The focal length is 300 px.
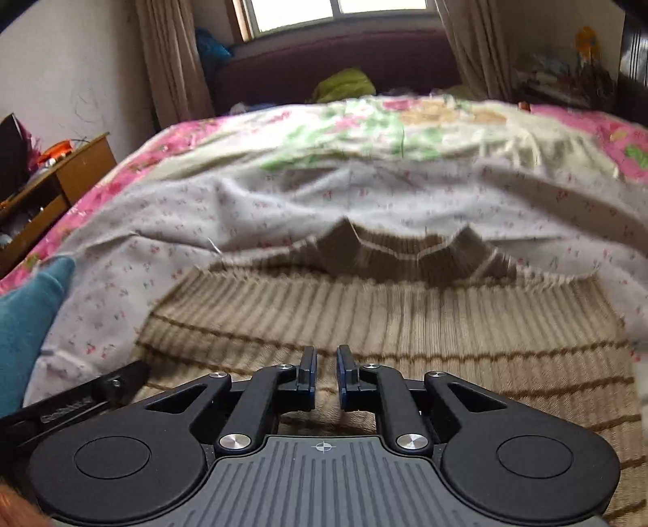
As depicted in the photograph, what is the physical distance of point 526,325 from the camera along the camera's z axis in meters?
0.178

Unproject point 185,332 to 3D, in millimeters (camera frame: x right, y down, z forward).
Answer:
(-102, 38, 204)

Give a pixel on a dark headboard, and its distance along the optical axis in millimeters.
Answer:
(344,61), 1496 millimeters

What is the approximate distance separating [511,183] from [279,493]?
0.405 meters

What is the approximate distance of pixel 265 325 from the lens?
0.676 feet

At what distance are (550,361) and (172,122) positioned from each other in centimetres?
236.5

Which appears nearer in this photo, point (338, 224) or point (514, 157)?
point (338, 224)

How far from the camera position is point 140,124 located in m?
1.696

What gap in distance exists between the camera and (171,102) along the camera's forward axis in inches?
65.73

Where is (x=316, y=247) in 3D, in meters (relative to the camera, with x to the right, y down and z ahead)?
(-0.007, -0.028, 0.254)

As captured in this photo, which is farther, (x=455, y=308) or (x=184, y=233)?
(x=184, y=233)

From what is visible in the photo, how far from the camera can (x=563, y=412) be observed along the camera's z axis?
0.117 meters

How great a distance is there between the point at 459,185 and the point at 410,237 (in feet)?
0.547

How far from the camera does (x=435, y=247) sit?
233 mm

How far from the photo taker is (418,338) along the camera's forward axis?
0.613 feet

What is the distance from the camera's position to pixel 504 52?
1075mm

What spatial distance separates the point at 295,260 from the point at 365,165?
215mm

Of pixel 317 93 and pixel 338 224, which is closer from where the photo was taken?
pixel 338 224
